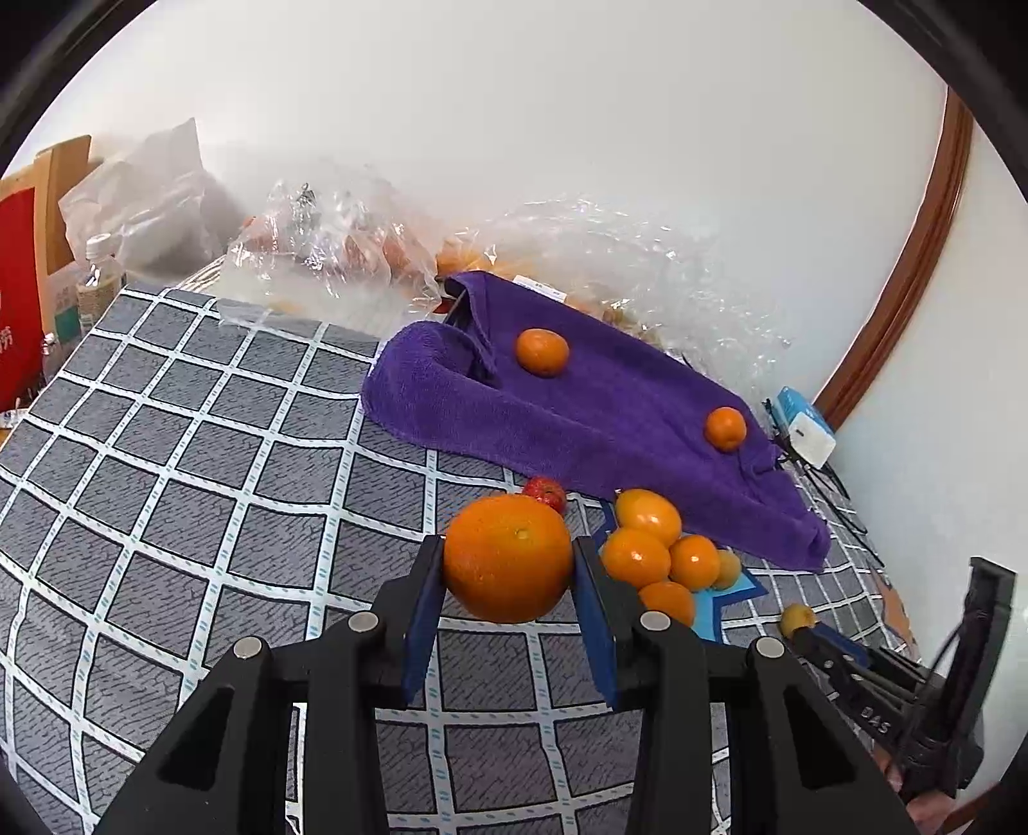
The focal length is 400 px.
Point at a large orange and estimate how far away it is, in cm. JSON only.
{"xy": [508, 556], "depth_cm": 10.1}
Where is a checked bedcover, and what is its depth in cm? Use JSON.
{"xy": [193, 482], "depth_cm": 13.0}
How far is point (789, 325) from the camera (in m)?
0.519
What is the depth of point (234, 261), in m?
0.213
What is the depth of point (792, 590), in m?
0.238
